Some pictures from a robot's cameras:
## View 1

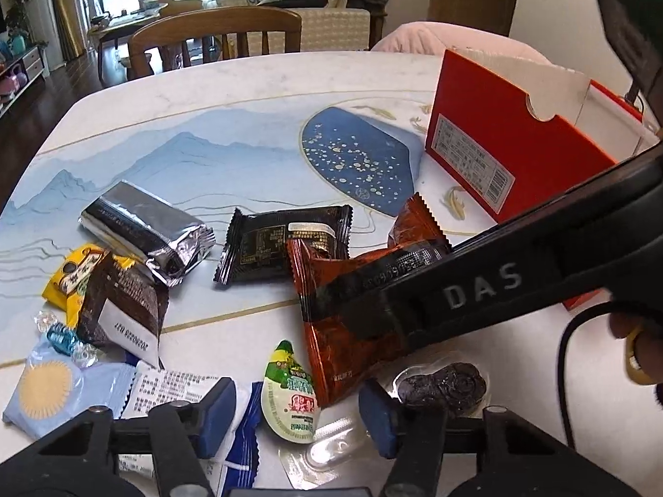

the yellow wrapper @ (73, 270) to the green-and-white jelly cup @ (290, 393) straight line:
15.6cm
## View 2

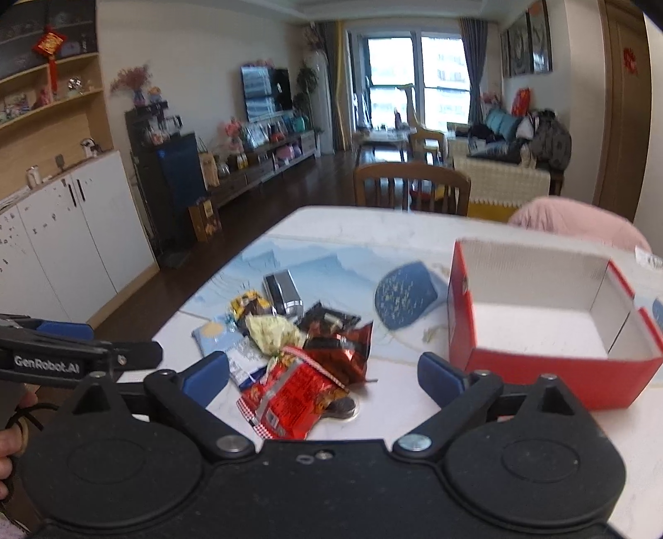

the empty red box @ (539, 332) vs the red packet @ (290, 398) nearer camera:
the red packet
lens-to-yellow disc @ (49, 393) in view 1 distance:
15.6cm
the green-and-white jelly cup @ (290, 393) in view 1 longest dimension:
4.7cm
